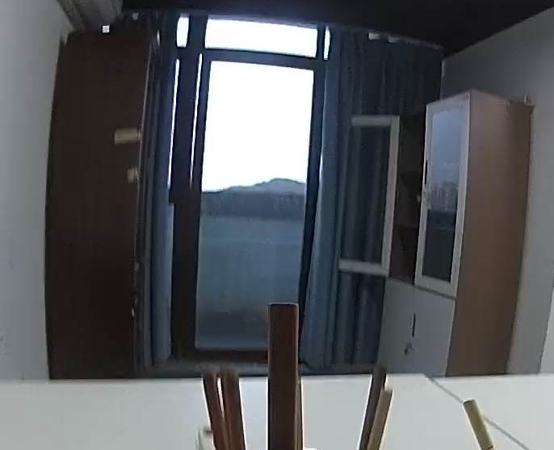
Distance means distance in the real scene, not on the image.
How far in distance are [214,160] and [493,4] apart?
2084 millimetres

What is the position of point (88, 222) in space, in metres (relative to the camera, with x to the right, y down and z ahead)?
(-0.864, -0.041, 2.192)

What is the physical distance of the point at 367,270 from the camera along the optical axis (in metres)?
3.20

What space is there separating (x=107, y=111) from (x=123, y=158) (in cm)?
24.5

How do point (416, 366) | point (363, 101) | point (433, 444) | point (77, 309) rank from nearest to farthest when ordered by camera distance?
point (433, 444)
point (77, 309)
point (416, 366)
point (363, 101)

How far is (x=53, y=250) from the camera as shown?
217.0 cm

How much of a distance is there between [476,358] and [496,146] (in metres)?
1.09

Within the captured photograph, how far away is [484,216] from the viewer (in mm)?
2343

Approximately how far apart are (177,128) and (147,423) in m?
2.80

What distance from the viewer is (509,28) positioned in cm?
261.6

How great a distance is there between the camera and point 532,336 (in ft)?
7.33

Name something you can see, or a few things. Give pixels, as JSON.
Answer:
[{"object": "dark brown chopstick", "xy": [280, 399]}]

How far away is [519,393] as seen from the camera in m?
0.95

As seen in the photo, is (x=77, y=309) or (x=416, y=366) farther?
(x=416, y=366)

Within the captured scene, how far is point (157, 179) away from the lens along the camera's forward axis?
3180 mm

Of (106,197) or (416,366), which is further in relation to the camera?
(416,366)

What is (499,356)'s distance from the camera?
2.37 m

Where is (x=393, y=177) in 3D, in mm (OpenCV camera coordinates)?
(720, -316, 3058)
